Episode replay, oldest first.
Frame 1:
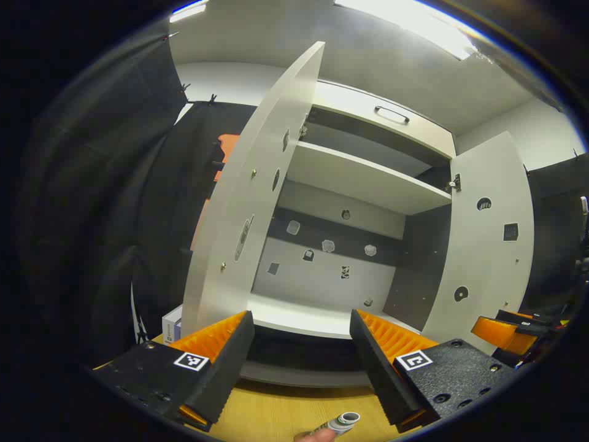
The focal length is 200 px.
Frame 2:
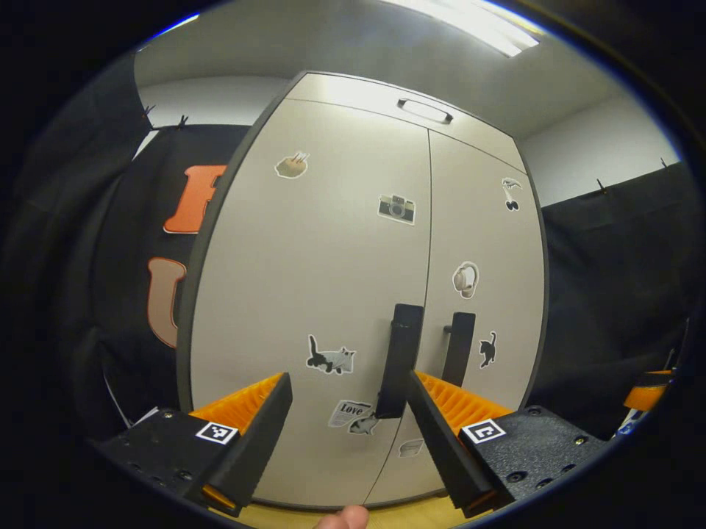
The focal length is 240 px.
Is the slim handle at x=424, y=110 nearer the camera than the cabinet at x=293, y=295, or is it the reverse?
cabinet
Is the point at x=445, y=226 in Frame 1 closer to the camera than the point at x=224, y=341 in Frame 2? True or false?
False.
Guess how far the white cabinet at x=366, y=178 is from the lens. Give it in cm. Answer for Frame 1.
52
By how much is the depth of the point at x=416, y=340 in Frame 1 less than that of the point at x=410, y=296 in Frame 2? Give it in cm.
19
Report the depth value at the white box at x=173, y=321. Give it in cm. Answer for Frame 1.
35
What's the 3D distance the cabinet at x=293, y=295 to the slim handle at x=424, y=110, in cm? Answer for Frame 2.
46
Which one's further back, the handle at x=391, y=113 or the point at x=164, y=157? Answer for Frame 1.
point at x=164, y=157
